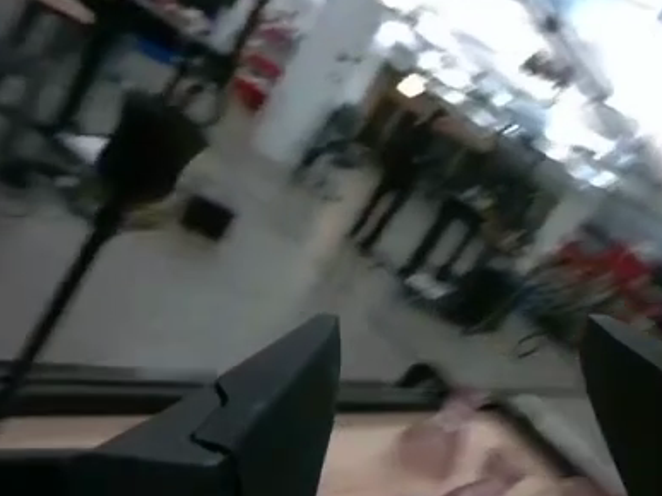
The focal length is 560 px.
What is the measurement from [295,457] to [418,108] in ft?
13.946

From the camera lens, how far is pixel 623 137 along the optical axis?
12.454ft

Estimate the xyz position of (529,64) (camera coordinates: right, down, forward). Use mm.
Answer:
(1524, -1417, 4062)

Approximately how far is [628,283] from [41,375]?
4074mm

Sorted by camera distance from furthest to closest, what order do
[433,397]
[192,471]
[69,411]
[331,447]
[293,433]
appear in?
1. [433,397]
2. [331,447]
3. [69,411]
4. [293,433]
5. [192,471]

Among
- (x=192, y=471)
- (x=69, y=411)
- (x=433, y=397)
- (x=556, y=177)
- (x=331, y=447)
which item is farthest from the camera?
(x=556, y=177)

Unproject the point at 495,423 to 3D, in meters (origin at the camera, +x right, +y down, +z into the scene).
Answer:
(0.232, 0.248, 0.759)

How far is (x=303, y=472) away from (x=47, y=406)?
33.9 cm

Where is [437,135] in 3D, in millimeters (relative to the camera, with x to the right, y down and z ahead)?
(802, -842, 4084)

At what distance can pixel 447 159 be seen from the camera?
4072 mm

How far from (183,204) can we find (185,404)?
9.466 ft

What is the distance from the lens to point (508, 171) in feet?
13.083

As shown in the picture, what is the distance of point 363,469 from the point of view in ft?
1.625

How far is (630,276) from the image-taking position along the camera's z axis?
3725 mm

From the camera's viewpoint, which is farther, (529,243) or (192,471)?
(529,243)

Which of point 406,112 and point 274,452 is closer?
point 274,452

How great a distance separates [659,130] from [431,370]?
3876 millimetres

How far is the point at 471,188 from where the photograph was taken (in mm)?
4041

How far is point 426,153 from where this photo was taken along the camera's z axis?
409.4 centimetres

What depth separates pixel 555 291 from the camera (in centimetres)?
385.8

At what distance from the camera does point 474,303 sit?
3.846 meters

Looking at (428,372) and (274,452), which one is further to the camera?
(428,372)

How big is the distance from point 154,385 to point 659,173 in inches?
165.45
